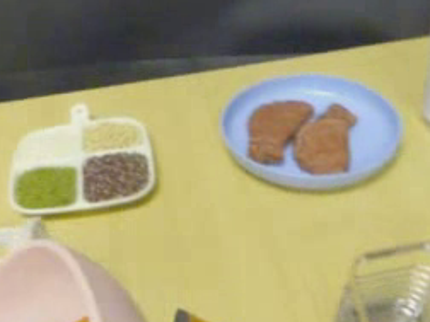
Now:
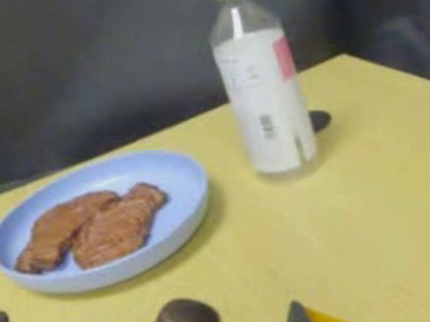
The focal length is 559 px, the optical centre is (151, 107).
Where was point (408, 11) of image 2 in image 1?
out of view
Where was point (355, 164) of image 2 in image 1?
out of view
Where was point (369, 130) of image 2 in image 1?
out of view
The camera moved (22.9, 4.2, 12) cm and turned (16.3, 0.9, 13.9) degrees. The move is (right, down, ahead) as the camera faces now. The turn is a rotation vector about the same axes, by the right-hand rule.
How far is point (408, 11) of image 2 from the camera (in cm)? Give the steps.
Same point in image 1: out of view, so can't triangulate
Depth by eye ≈ 70.1 cm
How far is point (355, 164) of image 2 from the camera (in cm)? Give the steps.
Same point in image 1: out of view, so can't triangulate
Depth by eye ≈ 41.8 cm
